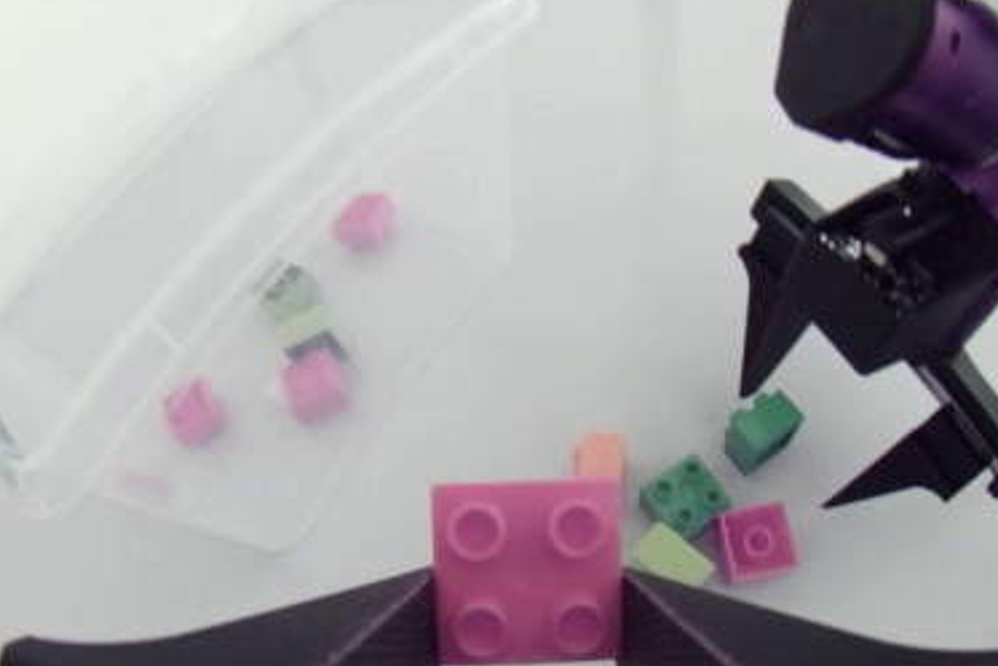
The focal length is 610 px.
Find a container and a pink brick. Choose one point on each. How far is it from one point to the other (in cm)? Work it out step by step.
Container: pixel (319, 94), depth ≈ 33.3 cm
Pink brick: pixel (528, 533), depth ≈ 9.9 cm
Gap across the image ≈ 26.4 cm
Depth gap = 33.3 − 9.9 = 23.4 cm
Straight-line distance = √(gap across the image² + depth gap²) = √(26.4² + 23.4²) = 35.3 cm
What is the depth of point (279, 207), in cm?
16.7
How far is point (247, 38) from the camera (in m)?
0.273
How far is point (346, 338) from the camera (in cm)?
25.4
